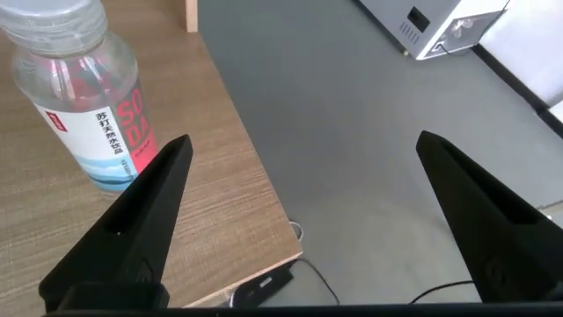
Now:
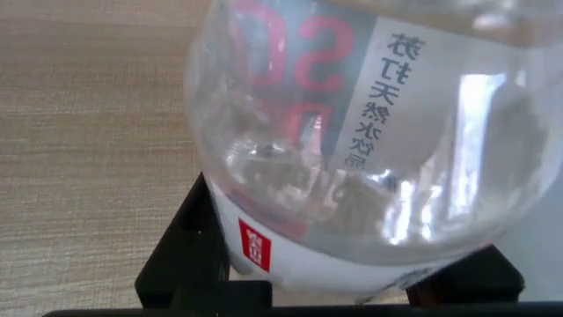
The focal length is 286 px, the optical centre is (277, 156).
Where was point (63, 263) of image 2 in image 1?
out of view
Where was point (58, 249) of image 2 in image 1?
out of view
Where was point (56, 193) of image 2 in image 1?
out of view
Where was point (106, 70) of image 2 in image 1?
out of view
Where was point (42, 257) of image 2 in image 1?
out of view
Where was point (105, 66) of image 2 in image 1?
out of view
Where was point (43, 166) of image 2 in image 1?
out of view
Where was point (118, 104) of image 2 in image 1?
out of view
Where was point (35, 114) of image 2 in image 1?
out of view
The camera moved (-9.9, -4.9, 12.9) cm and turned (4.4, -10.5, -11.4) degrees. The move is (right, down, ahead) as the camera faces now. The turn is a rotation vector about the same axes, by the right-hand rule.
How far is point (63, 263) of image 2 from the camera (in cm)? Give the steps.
Same point in image 1: out of view, so can't triangulate
Estimated depth ~ 14.7 cm
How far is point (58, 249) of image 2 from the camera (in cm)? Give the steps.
Same point in image 1: out of view, so can't triangulate
Estimated depth ~ 15.0 cm
